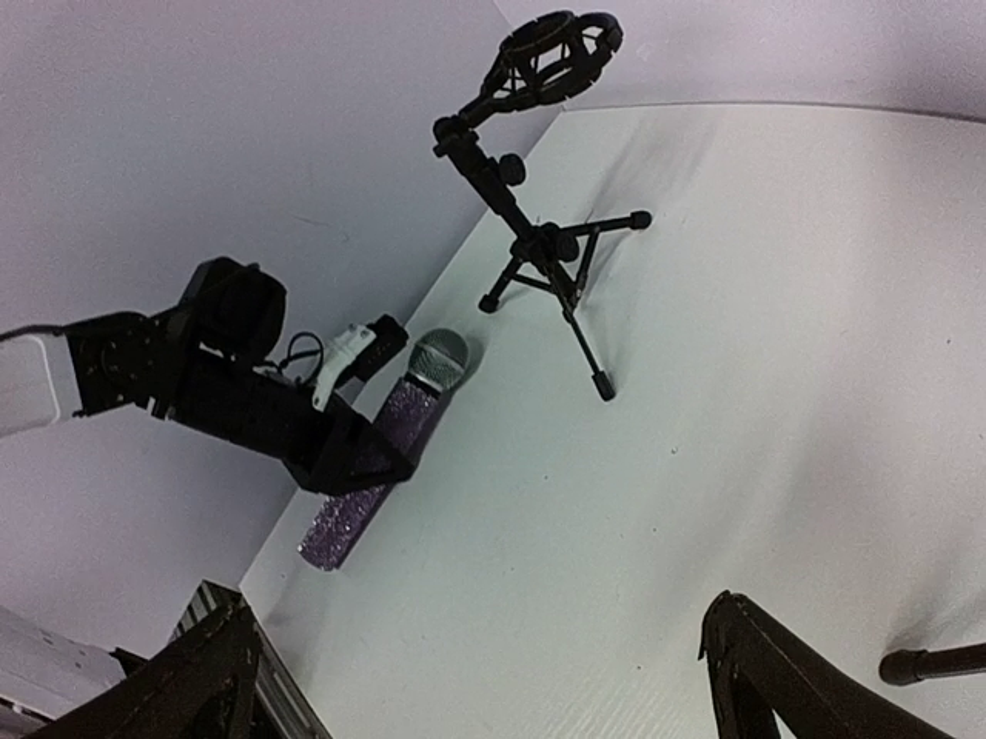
the mic stand at [543, 247] vs the microphone at [416, 404] closer to fingers = mic stand
